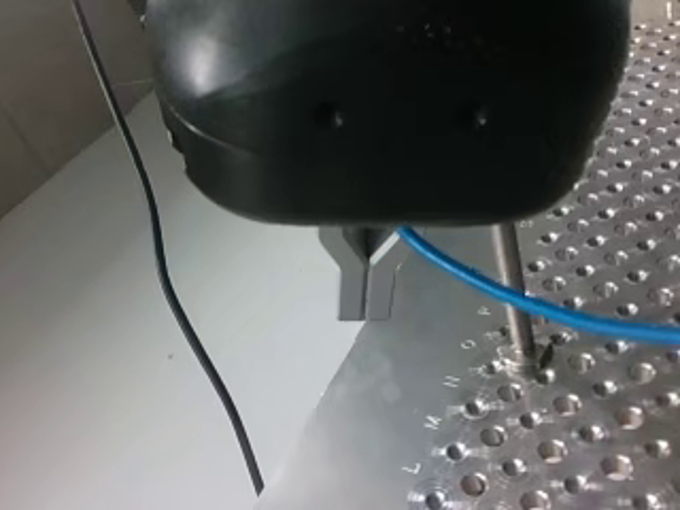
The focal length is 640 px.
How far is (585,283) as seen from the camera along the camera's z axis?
271 mm

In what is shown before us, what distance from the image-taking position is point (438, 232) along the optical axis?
32.9cm

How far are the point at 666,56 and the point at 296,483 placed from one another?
331 mm

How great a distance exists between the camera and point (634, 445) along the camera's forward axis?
0.689 feet

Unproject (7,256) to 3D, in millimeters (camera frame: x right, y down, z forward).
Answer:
(-1088, 3, 2085)

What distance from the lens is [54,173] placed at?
8.324 ft

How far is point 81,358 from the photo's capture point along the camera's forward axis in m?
1.53

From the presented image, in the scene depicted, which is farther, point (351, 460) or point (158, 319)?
point (158, 319)

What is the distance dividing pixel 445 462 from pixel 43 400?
1.44 m

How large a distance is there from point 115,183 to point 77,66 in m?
0.67

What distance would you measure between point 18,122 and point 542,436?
8.464 ft

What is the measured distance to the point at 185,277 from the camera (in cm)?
165.6

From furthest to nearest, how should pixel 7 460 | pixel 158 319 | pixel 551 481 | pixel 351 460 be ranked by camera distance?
pixel 158 319 → pixel 7 460 → pixel 351 460 → pixel 551 481

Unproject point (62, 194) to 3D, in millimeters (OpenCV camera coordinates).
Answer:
(-1013, -221, 2341)

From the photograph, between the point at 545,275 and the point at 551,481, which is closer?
the point at 551,481

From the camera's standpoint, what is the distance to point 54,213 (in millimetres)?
2232

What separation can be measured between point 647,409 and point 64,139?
8.830 feet

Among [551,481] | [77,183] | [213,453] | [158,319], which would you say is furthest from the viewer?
[77,183]

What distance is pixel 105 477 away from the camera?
3.966ft

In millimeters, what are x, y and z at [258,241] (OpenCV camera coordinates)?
(-214, -36, 1682)

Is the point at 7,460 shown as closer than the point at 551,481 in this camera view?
No

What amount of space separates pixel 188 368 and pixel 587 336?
121.9 centimetres

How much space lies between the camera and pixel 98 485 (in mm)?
1198
